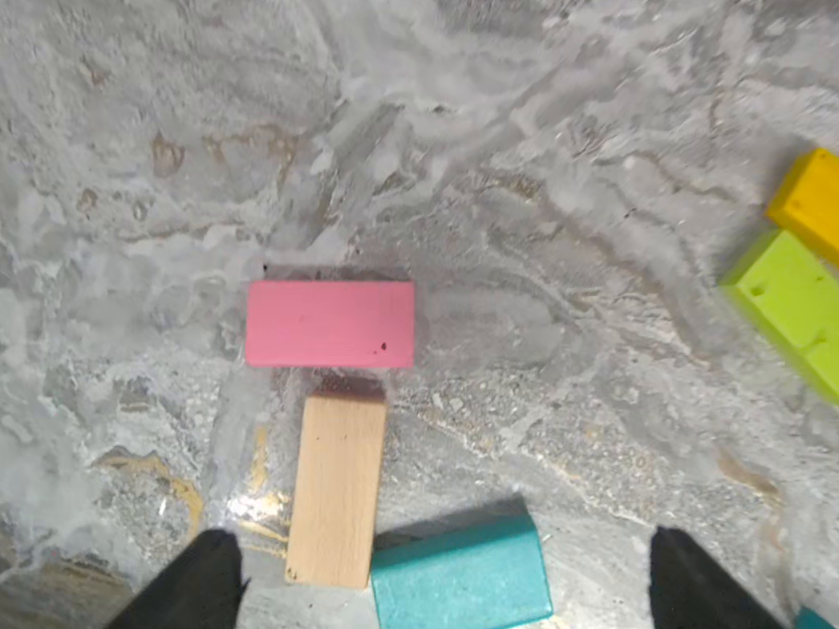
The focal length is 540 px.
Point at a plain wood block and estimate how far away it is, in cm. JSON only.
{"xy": [338, 489], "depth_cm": 19.3}
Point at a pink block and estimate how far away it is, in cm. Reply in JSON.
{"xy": [330, 325], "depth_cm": 19.9}
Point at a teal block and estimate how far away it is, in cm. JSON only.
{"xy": [459, 590], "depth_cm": 19.4}
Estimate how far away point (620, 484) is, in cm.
21.1
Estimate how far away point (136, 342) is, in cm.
20.9
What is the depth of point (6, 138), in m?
0.215
